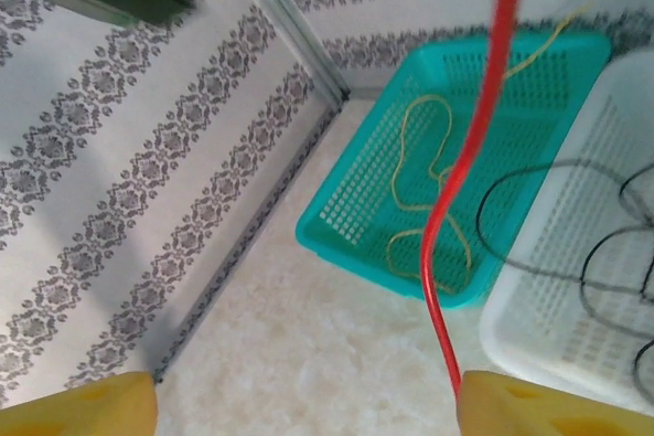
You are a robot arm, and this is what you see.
[request] How far must the end effector move forward until its tips are level with the white basket at column 547, row 325?
(A) 21.3 in
(B) 10.5 in
[reply] B
[request] can u tell if the white basket at column 547, row 325 is left or right of gripper
(A) left
(B) right
[reply] B
